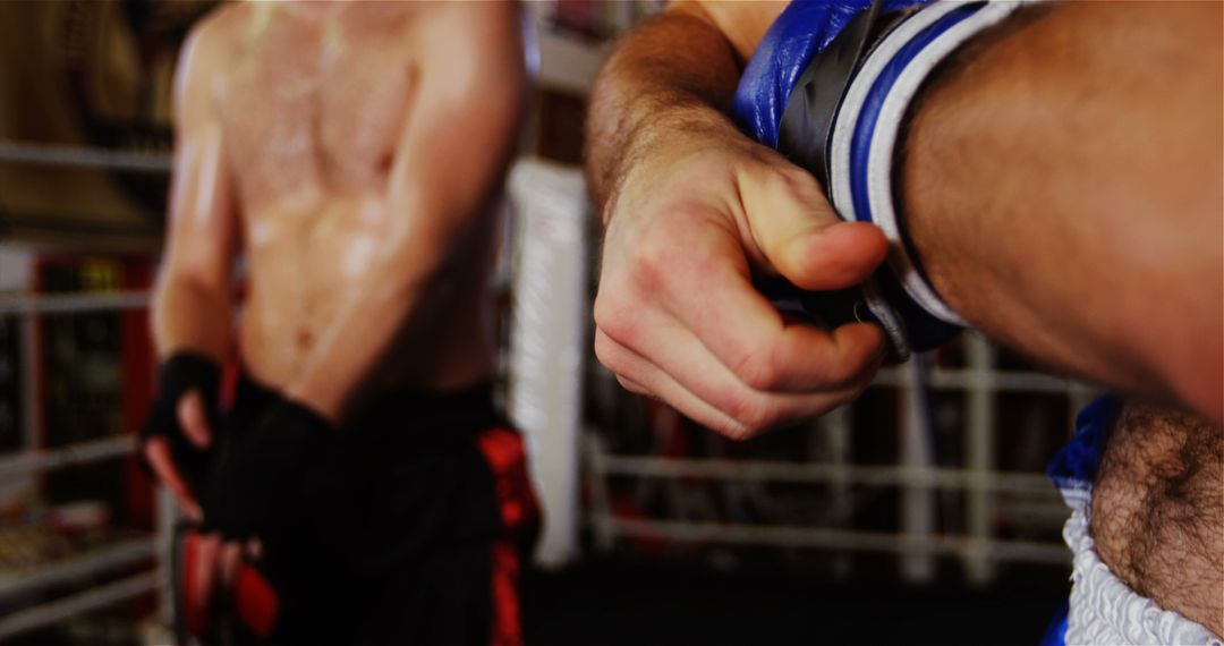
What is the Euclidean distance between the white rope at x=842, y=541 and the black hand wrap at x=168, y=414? About 58.3 in
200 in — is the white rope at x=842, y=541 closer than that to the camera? Yes
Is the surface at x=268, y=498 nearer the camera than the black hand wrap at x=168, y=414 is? Yes
